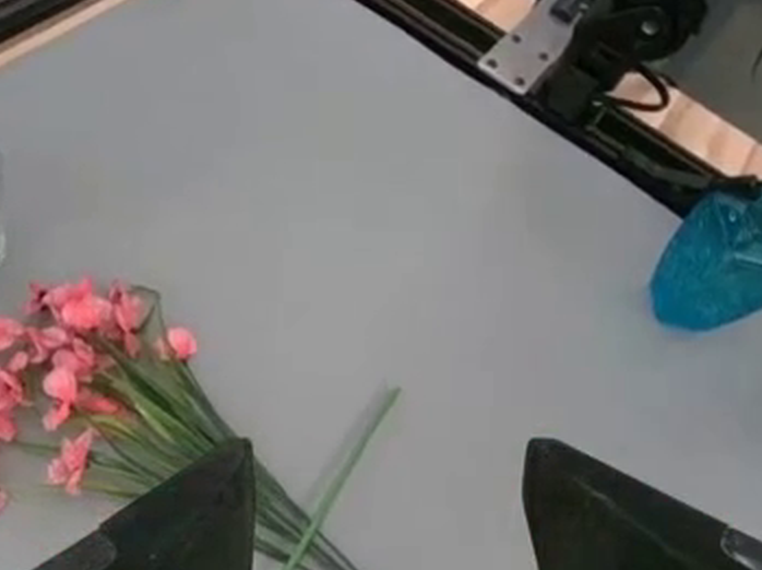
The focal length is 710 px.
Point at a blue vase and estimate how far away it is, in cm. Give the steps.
Position in the image: (730, 258)
Endpoints: (714, 190), (761, 308)
Size in pixels = √((761 − 714)² + (308 − 190)²) = 127 px
True size ≈ 9.1 cm
Distance from the camera = focal length × true size ÷ size in pixels = 710 × 9.1 ÷ 127 = 50.9 cm
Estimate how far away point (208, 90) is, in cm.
55.3
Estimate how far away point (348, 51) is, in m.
0.614
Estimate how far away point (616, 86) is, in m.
0.589
